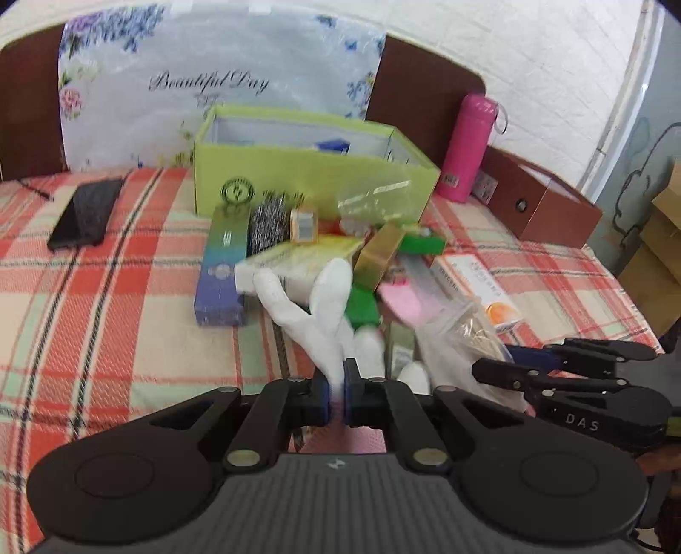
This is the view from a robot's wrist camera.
Using depth, how far is the yellow carton at x=298, y=260 from point x=181, y=362? Round it. Don't use digits. twelve centimetres
From where the camera stands, is the white glove at x=328, y=315 or the checked worktop at x=107, y=307 closer? the white glove
In this photo, does point x=144, y=432 lie less than 10 centimetres from the point the shot was taken from? Reply YES or NO. YES
Estimate depth: the yellow carton at x=298, y=260. Round it. Don't use digits. twenty-five centimetres
